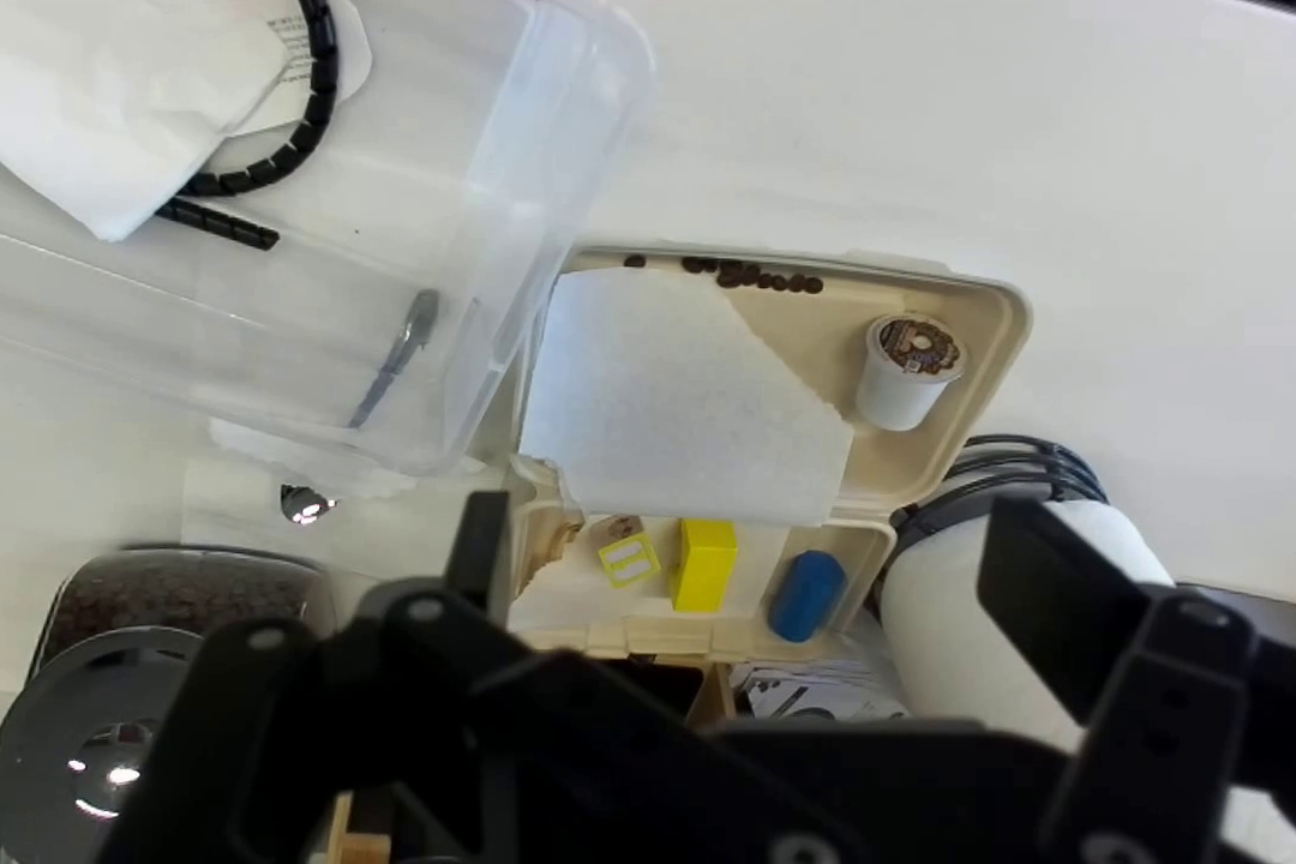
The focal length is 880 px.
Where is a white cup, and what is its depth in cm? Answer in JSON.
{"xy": [903, 378], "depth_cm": 43.7}
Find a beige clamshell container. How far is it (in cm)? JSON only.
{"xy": [813, 330], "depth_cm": 46.4}
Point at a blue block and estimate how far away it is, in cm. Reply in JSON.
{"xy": [808, 595], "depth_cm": 55.7}
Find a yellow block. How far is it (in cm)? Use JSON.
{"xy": [705, 568], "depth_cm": 52.4}
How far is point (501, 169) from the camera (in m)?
0.404
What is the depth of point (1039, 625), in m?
0.140
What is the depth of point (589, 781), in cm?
8.1
